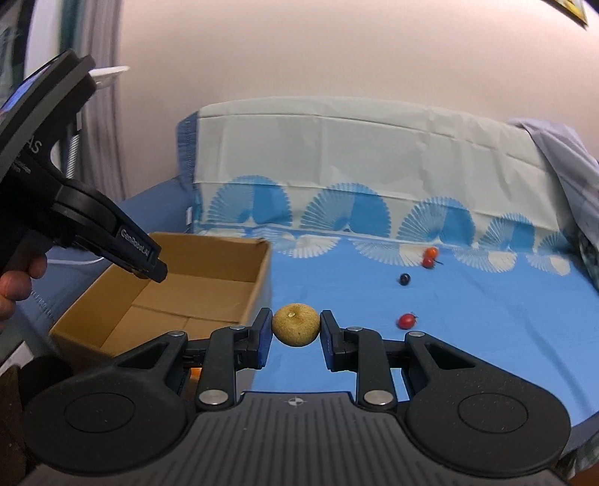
**Please tell me the depth of the surface at (126, 307) as seen from the camera. Roughly is fine. Write numbers in words.**
Four hundred seventy-eight millimetres

**Please tell me the depth of the surface at (482, 248) as seen from the camera. Roughly is fine. Write numbers in words.**
Seven hundred eighty-seven millimetres

**Please tell me the depth of the surface at (374, 44) as seen from the camera. Roughly is fine. Write numbers in words.**
Seven hundred thirty-seven millimetres

**Please tell me the depth of the surface at (143, 309) as seen from the camera. Roughly is fine. Write numbers in words.**
Four hundred ninety-four millimetres

**Please tell me the depth of the surface at (308, 379) as seen from the camera. Roughly is fine. Write numbers in words.**
Four hundred eight millimetres

**Please tell me the depth of the surface at (427, 243) as seen from the camera. Roughly is fine. Write numbers in words.**
Eight hundred seventeen millimetres

